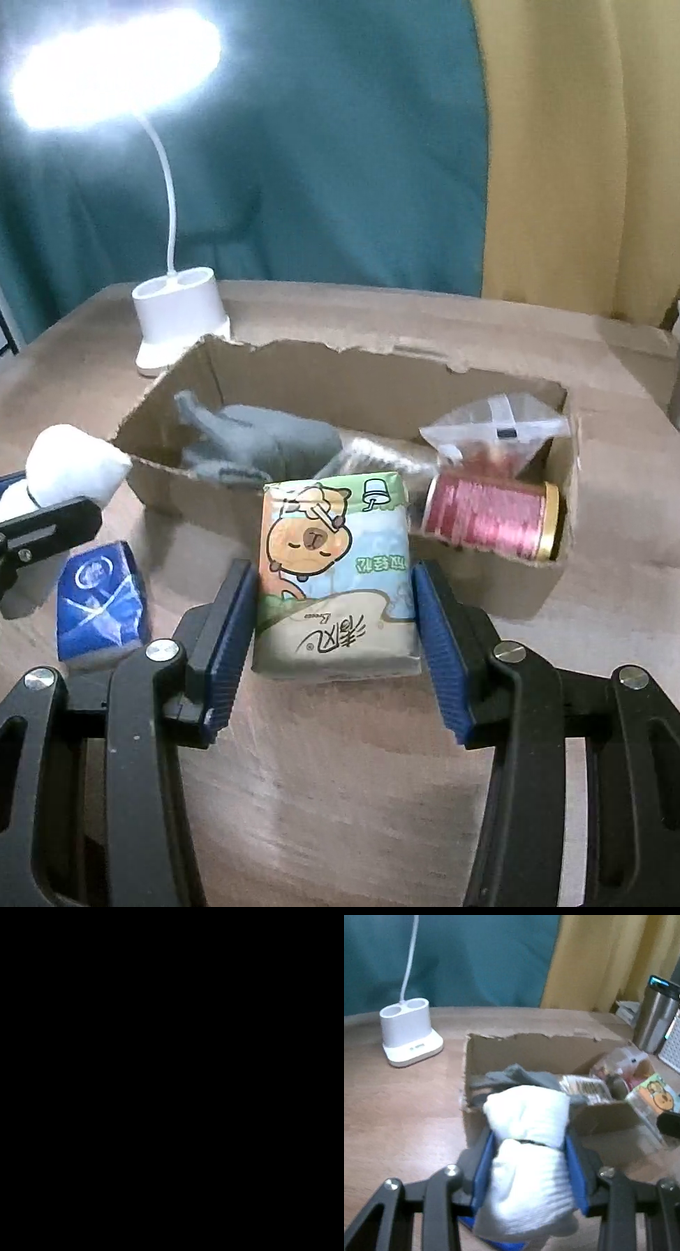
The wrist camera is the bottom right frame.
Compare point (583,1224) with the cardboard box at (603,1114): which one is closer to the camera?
point (583,1224)
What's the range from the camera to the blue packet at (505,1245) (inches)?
approx. 5.1 inches
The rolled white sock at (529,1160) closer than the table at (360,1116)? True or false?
true
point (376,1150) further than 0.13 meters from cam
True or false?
true
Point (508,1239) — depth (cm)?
approx. 7.5 centimeters
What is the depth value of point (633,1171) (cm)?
approx. 20.2 centimeters
